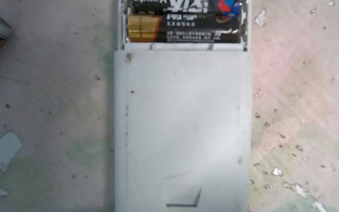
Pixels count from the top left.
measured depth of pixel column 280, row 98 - 93 millimeters.
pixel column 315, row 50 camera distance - 91 millimeters.
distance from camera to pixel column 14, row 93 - 101 millimeters.
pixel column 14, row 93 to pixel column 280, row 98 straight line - 121 millimeters.
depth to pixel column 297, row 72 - 92 millimeters.
